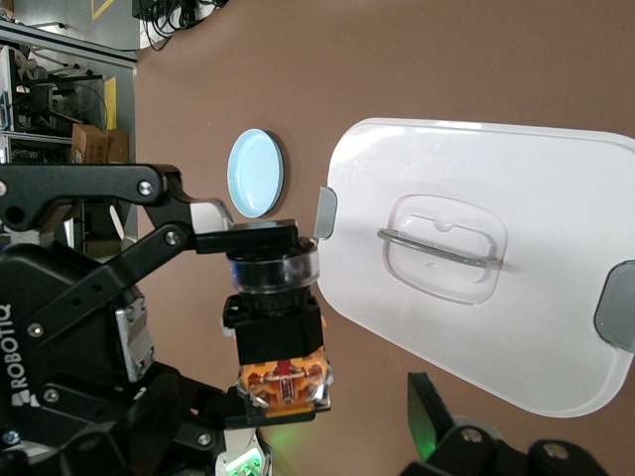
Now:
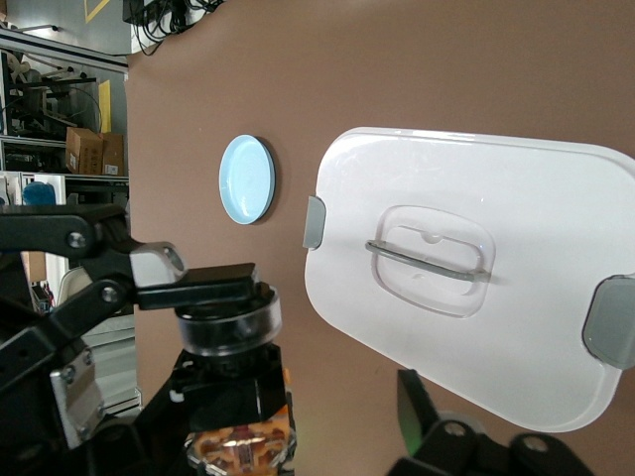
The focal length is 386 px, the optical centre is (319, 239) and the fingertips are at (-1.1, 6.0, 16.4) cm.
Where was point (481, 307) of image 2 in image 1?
[493, 294]
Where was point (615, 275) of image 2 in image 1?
[628, 260]
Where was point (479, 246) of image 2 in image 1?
[491, 234]
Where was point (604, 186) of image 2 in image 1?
[617, 173]
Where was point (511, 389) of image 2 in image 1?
[520, 374]
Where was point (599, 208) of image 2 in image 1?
[612, 194]
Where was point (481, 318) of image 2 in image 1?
[493, 305]
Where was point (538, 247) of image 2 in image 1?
[550, 234]
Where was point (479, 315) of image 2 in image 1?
[491, 302]
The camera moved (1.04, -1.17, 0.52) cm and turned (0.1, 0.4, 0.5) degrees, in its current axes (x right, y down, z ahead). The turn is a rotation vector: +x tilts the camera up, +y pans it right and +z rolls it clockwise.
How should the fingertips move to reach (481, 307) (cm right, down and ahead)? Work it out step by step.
In image 1: (493, 294)
Lens distortion: small
With the camera's turn undone = (493, 294) rotated by (-0.1, -0.4, -0.5) degrees = (490, 293)
Parallax in y = 293 - 307 = -14 px
Pixels from centre = 293 - 239 = 54 px
Depth = (focal length * move down - pixels from centre * move ahead) / parallax = (386 * (-1.17) - 54 * 0.52) / (-14) = (-451.62 - 28.08) / (-14) = -479.7 / (-14) = 34.3 cm
Right of the camera = (x - centre x) * depth / focal length = (481 - 319) * 34.3 / 386 = 14.4 cm
Down from the camera = (y - centre y) * depth / focal length = (307 - 239) * 34.3 / 386 = 6.0 cm
From the fingertips = (right, down, depth) - fingertips = (14.4, 6.0, 34.3) - (-1.1, 6.0, 16.4) = (15.5, 0.0, 17.9) cm
Between the fingers? no
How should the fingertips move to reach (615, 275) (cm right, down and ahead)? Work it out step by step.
In image 1: (628, 260)
Lens distortion: small
With the camera's turn undone = (628, 260) rotated by (-0.1, -0.4, -0.5) degrees = (624, 258)
Parallax in y = 258 - 275 = -17 px
Pixels from centre = 258 - 239 = 19 px
Depth = (focal length * move down - pixels from centre * move ahead) / parallax = (386 * (-1.17) - 19 * 0.52) / (-17) = (-451.62 - 9.88) / (-17) = -461.5 / (-17) = 27.1 cm
Right of the camera ~ 21.1 cm
Down from the camera ~ 2.6 cm
From the fingertips = (right, down, depth) - fingertips = (21.1, 2.6, 27.1) - (-1.1, 6.0, 16.4) = (22.2, -3.4, 10.7) cm
Between the fingers? no
